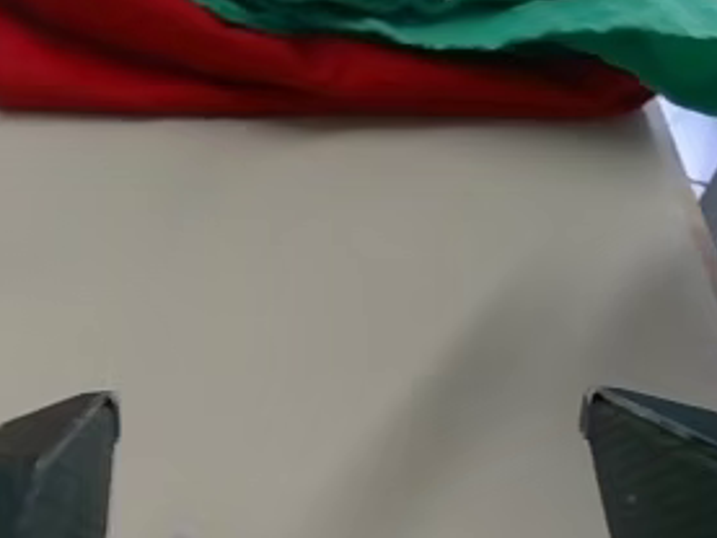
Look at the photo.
If you measured straight from point (x=229, y=81) to point (x=640, y=65) with a ruler, what would you get?
A. 18.1 in B. 9.7 in C. 5.2 in D. 2.8 in
C

What is the range offset of point (x=459, y=53) behind point (x=384, y=376)?
A. 4.1 in B. 2.2 in C. 0.6 in D. 1.2 in
A

Need depth of point (x=640, y=65) from the camera.
A. 22.4 in B. 13.3 in C. 7.9 in D. 4.6 in
B

